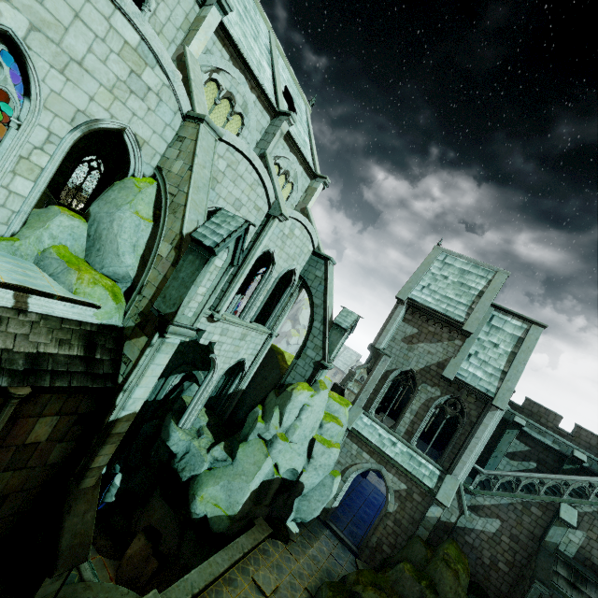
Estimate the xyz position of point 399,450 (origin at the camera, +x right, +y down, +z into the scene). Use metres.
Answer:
(6.55, 9.90, 19.50)

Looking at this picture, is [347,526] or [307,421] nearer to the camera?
[307,421]

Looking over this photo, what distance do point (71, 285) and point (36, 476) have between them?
5.03 m

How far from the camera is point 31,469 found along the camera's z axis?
24.9ft

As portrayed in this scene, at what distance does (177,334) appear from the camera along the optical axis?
8.14 metres

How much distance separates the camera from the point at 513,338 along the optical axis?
2022cm

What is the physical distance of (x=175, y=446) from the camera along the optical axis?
17359mm

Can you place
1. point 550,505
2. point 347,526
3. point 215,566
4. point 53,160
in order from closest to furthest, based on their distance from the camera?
point 53,160 < point 215,566 < point 550,505 < point 347,526

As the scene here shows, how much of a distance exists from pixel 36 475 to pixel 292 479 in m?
13.1

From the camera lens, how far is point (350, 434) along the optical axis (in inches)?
821

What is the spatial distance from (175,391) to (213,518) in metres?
9.75

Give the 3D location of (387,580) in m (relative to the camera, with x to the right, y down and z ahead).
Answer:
(4.44, 14.15, 15.02)

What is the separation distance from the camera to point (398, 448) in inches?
771

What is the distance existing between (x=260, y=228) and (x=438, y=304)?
1374 cm

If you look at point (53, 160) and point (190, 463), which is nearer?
point (53, 160)

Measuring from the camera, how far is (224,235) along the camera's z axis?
26.0ft

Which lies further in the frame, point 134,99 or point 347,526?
point 347,526

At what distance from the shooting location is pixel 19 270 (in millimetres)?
7422

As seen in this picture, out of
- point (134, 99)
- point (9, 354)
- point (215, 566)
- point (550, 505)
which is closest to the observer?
point (9, 354)

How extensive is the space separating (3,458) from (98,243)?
5.87 m

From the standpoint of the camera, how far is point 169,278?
27.1 feet

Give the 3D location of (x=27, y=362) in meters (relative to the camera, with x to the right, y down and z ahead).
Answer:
(-6.02, 1.40, 6.63)

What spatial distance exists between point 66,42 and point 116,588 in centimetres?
1608
